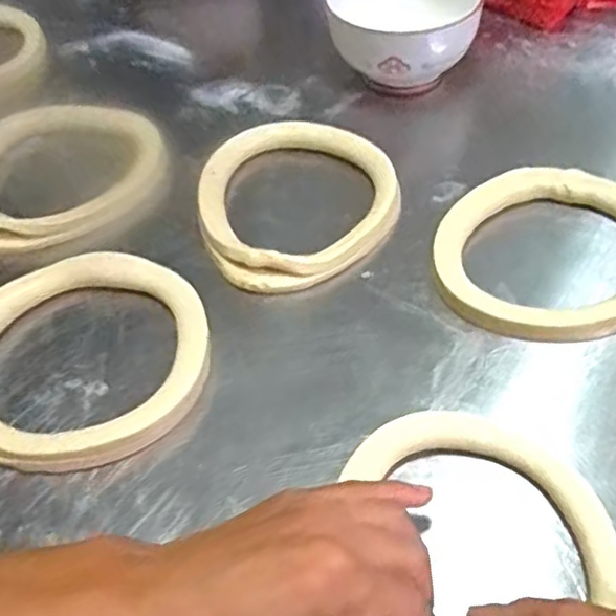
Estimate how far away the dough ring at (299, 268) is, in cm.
51.7
